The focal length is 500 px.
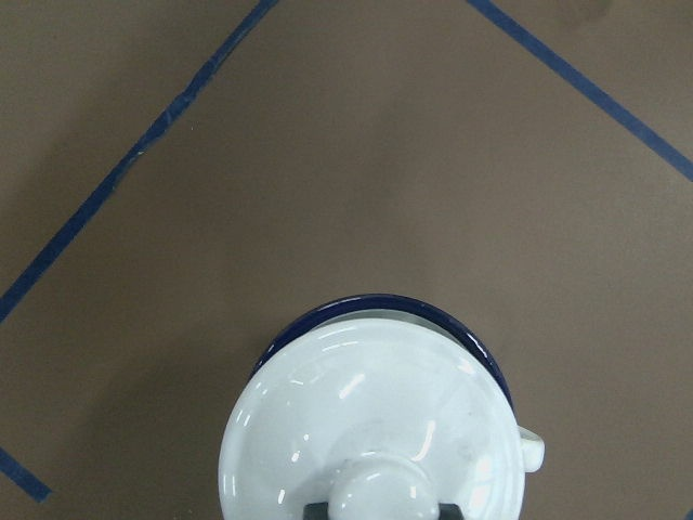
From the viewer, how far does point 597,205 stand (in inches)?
12.01

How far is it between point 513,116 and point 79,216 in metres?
0.267

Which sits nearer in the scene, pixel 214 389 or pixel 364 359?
pixel 364 359

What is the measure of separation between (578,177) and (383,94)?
0.129 meters

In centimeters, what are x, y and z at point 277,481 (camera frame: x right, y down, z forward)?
(-2.1, 6.7, 15.5)

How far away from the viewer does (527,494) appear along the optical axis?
11.54 inches

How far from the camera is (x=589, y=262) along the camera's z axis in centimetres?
30.3

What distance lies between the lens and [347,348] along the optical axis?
0.157 metres

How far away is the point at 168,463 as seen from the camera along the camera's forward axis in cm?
28.9

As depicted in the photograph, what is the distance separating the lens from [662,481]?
0.295 meters

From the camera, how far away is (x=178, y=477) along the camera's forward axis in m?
0.289

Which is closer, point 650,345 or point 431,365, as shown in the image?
point 431,365

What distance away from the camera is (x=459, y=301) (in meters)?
0.300

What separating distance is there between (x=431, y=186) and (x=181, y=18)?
0.606ft

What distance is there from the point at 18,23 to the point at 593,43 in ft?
1.166

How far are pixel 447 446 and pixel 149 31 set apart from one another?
293 mm

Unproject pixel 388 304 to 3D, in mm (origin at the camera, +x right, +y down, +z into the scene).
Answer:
(16, 17, 200)

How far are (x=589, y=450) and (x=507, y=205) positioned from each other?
0.152 meters

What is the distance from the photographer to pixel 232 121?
1.000ft

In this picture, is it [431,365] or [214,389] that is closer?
[431,365]

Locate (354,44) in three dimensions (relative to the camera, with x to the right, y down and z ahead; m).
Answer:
(0.005, -0.134, 0.310)
